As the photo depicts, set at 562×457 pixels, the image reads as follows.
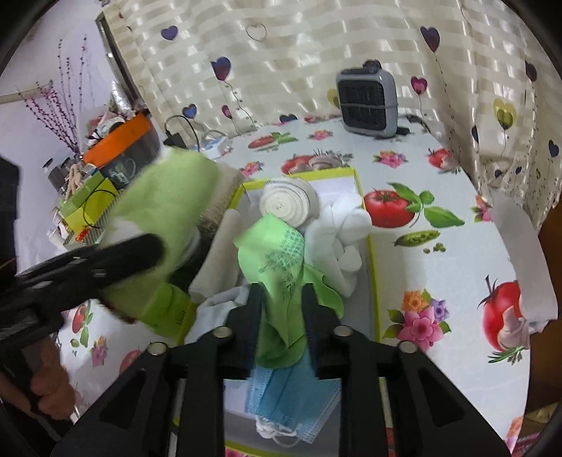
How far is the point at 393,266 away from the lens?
6.99 inches

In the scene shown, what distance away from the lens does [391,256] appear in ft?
0.609

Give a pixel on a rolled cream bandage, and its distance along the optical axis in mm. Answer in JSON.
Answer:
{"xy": [285, 204], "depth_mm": 177}

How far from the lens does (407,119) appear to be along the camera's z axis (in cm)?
38.5

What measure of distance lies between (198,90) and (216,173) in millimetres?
529

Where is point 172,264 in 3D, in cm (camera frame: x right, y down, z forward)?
(-6.5, 1.8, 12.0)

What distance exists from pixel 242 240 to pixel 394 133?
355 mm

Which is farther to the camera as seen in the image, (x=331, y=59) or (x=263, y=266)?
(x=331, y=59)

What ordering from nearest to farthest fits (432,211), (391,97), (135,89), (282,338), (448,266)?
(282,338), (448,266), (432,211), (391,97), (135,89)

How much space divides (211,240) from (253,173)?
0.190 metres

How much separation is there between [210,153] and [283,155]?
0.206 metres

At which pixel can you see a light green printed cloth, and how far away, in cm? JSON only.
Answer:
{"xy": [281, 260], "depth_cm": 12.6}

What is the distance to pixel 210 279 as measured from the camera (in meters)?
0.170

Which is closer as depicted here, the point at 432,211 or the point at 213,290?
the point at 213,290

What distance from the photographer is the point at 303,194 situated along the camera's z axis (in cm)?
18.3

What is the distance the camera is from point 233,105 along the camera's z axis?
50.5 centimetres

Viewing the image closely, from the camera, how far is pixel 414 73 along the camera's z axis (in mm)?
323

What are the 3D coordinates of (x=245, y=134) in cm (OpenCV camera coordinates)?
(-9.6, -28.6, 55.6)

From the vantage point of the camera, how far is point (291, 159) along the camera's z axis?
0.369 metres

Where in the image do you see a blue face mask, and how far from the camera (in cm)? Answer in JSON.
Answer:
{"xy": [292, 401], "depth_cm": 9.5}
